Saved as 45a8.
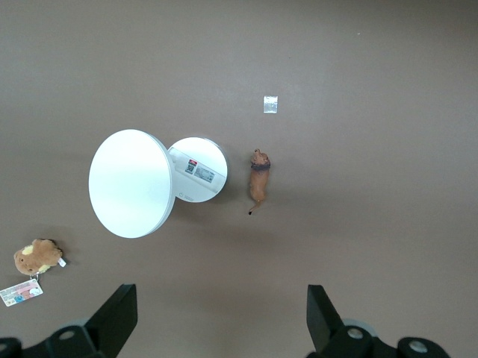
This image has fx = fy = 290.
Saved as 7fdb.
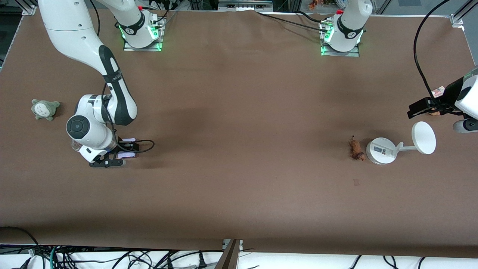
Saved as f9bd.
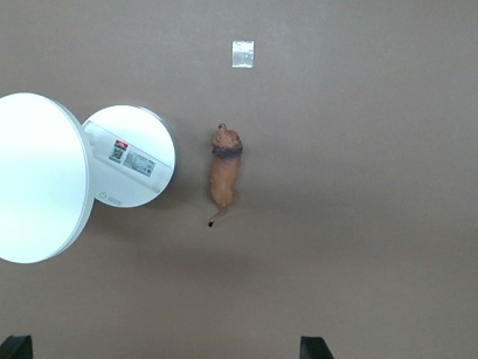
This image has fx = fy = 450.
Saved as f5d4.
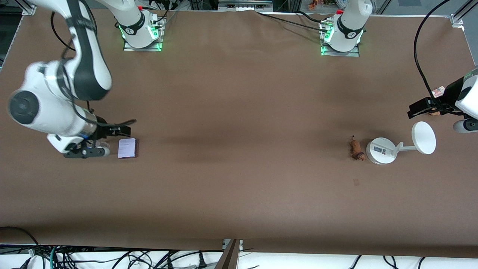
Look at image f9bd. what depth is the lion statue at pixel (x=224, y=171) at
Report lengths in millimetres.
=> 494 millimetres
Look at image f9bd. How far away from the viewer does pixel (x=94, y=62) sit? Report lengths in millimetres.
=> 516 millimetres
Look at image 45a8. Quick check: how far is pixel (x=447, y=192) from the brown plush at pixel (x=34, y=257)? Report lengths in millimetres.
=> 798 millimetres
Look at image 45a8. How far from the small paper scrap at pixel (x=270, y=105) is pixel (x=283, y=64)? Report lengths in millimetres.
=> 73 millimetres
